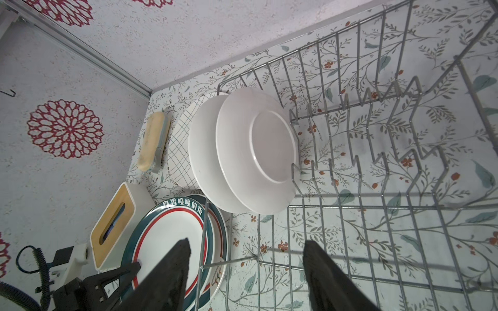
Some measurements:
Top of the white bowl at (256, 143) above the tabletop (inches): 6.5
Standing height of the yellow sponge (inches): 1.9
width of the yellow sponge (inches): 2.5
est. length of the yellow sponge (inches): 6.8
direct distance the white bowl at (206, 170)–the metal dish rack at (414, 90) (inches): 13.0
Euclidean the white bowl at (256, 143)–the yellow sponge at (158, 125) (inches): 16.4
